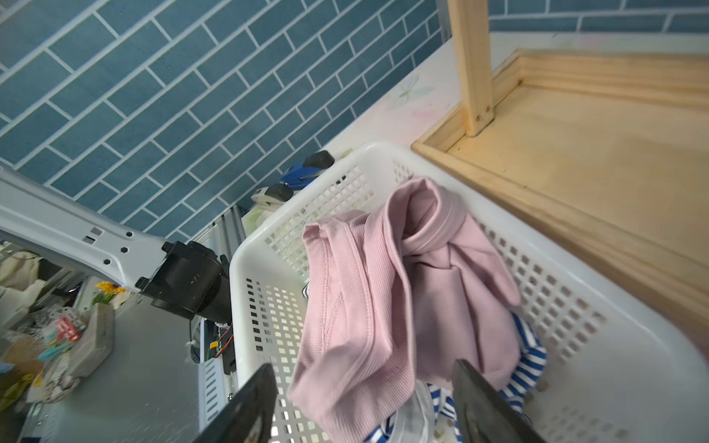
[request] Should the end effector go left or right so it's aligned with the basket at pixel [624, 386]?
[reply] Right
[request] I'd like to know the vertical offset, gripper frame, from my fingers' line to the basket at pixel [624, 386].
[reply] 0.06 m down
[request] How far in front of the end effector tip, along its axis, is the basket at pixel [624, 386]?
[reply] 0.03 m
